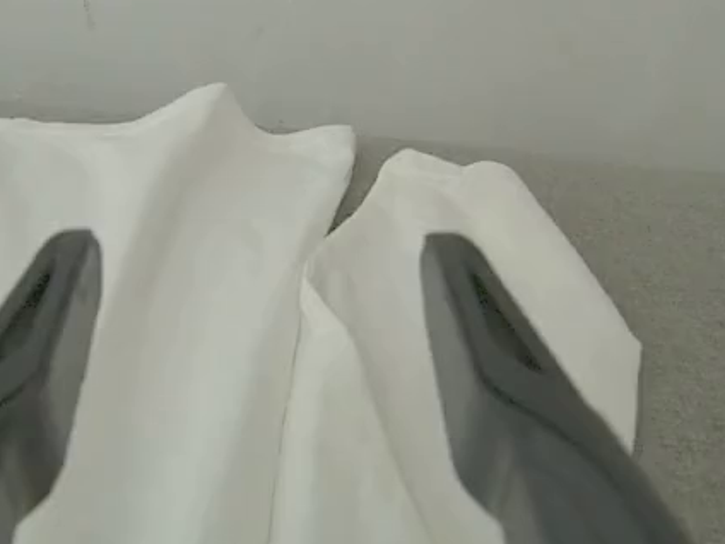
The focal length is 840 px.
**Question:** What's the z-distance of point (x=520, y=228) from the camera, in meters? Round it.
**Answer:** Approx. 0.32 m.

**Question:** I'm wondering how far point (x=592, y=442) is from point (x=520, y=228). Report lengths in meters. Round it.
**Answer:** Approx. 0.24 m.

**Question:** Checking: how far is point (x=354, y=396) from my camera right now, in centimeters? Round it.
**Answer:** Approx. 24 cm.

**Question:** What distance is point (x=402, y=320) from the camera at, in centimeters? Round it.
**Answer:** Approx. 28 cm.

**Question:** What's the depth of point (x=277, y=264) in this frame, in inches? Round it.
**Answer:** Approx. 11 in.

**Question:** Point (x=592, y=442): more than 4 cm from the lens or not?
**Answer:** Yep.

